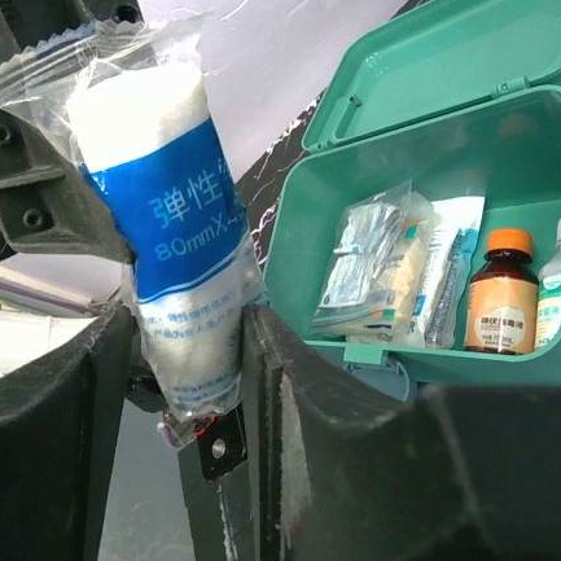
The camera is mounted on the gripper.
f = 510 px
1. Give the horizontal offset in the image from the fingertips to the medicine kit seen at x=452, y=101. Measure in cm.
In the left-right direction, the medicine kit seen at x=452, y=101 is displaced from the claw by 16.6 cm right.
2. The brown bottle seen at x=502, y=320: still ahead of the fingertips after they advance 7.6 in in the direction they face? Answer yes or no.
No
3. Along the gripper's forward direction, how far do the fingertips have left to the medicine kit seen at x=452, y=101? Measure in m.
Along the tool axis, the medicine kit seen at x=452, y=101 sits beyond the tool tip by 0.200 m.
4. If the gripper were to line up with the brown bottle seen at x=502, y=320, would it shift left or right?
To grasp the brown bottle seen at x=502, y=320, the jaws have to slide right.
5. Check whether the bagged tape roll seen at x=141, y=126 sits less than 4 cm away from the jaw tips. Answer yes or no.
No
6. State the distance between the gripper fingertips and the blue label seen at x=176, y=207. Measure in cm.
Measured from the fingertips, the blue label seen at x=176, y=207 is 4.6 cm away.
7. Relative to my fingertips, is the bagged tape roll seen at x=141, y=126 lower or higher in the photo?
In the photo, the bagged tape roll seen at x=141, y=126 appears higher than the fingertips.
